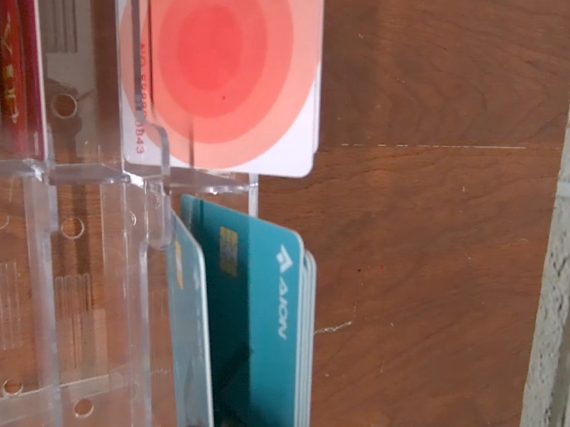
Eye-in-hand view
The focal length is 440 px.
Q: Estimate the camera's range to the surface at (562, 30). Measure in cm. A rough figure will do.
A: 30 centimeters
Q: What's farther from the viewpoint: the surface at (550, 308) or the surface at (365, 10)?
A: The surface at (550, 308)
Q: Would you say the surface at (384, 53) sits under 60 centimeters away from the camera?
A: Yes
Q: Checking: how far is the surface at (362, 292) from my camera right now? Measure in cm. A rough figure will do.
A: 26 centimeters
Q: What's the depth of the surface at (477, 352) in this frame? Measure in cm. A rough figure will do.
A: 32 centimeters
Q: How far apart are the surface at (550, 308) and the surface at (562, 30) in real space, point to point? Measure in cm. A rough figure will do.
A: 17 centimeters
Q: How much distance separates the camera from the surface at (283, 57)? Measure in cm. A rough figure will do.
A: 10 centimeters
